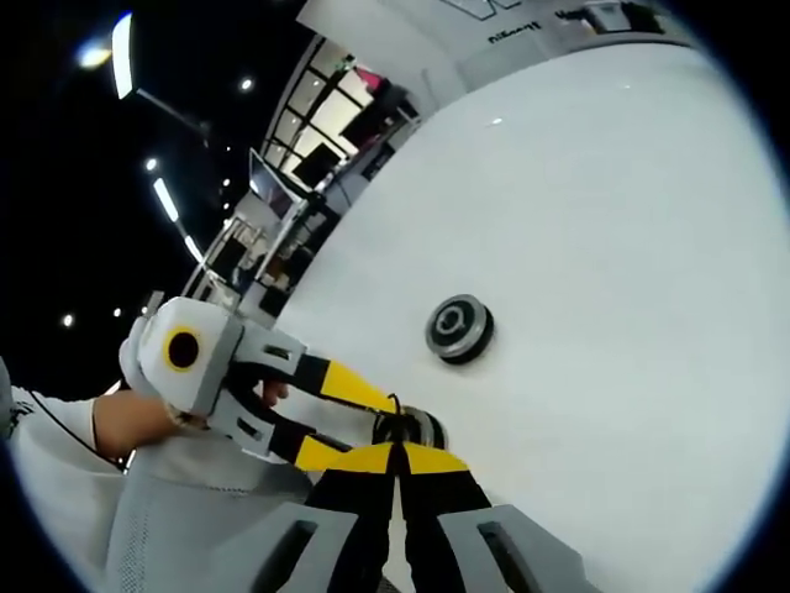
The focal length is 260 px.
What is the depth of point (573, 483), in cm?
7.4
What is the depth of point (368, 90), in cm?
172.4
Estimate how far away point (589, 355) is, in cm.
10.1
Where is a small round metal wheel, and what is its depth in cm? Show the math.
Pixel: (459, 330)
Endpoints: (436, 353), (484, 305)
Size in pixels = √((484 - 436)² + (353 - 305)²) = 68 px
Physical size ≈ 4.0 cm
Distance from the camera = focal length × physical size / size in pixels = 260 × 4.0 / 68 = 15.3 cm
